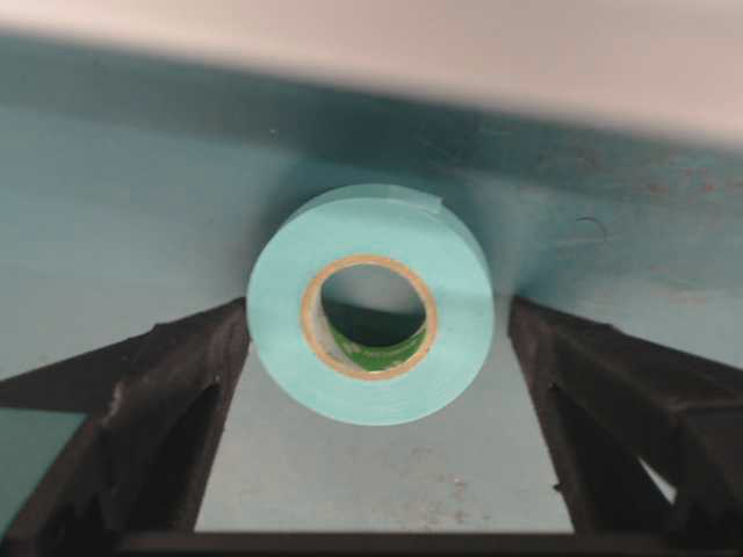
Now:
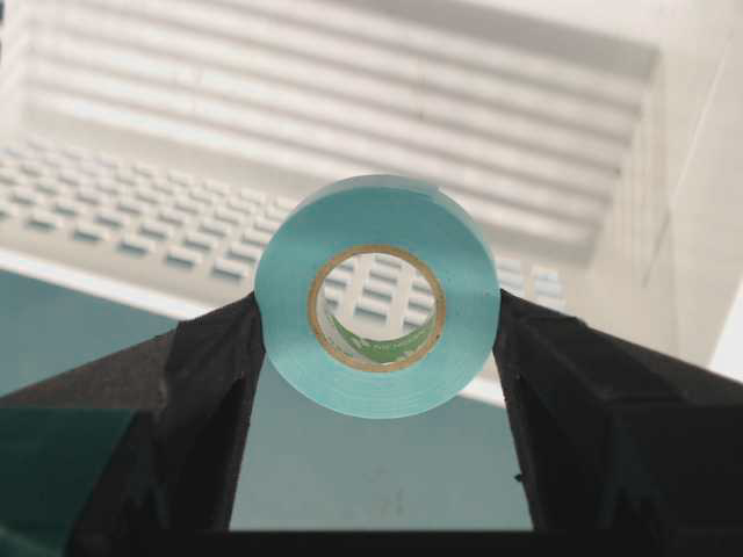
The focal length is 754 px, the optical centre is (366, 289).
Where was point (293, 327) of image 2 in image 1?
moved
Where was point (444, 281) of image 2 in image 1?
moved
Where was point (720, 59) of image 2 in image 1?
out of view
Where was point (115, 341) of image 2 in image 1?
out of view
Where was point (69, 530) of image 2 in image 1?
on the gripper
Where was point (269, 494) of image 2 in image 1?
[222, 501]
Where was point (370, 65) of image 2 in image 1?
out of view
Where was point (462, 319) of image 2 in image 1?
moved
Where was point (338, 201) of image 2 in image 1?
moved
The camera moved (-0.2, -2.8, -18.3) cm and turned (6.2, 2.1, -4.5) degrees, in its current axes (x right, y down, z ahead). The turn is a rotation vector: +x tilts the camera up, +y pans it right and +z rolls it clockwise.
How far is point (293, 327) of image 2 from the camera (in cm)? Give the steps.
In image 1: it moved, so can't triangulate
Depth by eye ~ 15.8 cm
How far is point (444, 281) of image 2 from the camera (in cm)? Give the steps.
In image 1: it moved, so can't triangulate
Depth by eye ~ 15.3 cm
